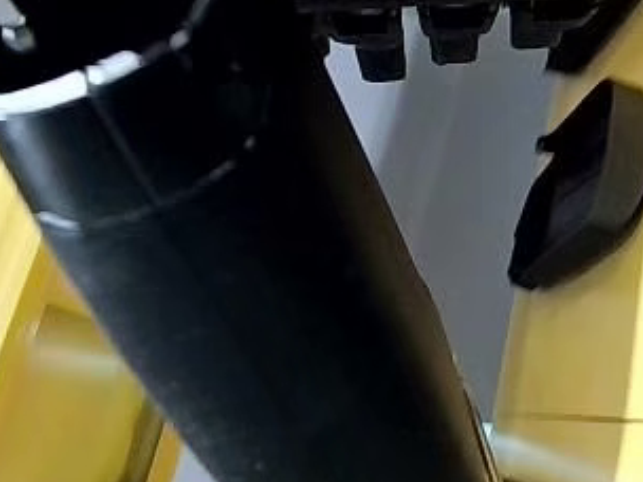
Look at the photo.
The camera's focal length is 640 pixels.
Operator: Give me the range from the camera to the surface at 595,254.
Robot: roughly 48.3 centimeters
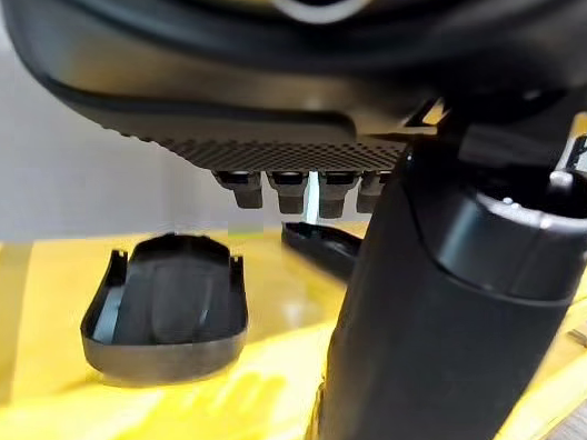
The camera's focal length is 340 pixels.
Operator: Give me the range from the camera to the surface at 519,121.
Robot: roughly 5.3 centimeters
